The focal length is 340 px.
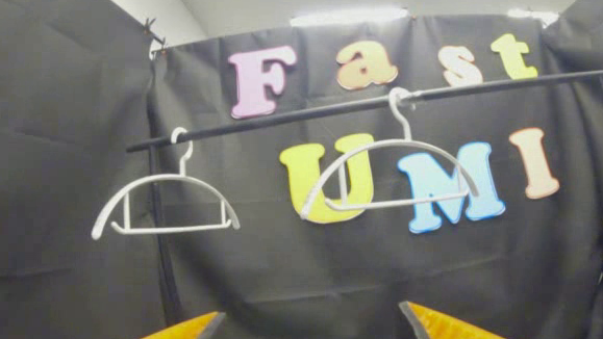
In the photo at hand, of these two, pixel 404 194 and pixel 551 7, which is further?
pixel 551 7

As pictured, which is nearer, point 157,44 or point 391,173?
point 391,173

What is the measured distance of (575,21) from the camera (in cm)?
98.8

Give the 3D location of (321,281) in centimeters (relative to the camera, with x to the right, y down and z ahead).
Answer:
(5.9, 39.0, 96.7)

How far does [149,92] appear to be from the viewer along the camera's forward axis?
1.280 metres

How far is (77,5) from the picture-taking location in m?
0.866

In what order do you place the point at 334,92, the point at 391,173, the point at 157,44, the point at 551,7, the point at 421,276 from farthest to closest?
the point at 551,7 → the point at 157,44 → the point at 334,92 → the point at 391,173 → the point at 421,276

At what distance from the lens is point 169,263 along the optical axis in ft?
1.937

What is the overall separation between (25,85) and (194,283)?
0.843 m

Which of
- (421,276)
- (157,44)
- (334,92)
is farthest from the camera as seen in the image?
(157,44)

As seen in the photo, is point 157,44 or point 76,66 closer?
point 76,66

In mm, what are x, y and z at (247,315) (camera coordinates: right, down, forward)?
(-168, 518, 936)

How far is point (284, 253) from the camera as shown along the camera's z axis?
3.286ft

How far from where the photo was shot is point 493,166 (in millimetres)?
1010

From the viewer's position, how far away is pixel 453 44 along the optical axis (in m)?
1.185

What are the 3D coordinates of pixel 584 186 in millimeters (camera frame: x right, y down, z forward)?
(1004, 92, 867)

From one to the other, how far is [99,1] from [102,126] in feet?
2.025

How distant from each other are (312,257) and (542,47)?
1.333 meters

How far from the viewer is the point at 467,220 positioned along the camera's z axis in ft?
3.192

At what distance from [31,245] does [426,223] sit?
1.113 m

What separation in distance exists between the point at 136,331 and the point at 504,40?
5.975 ft

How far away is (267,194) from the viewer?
1078mm

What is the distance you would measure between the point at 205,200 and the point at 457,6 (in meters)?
3.155
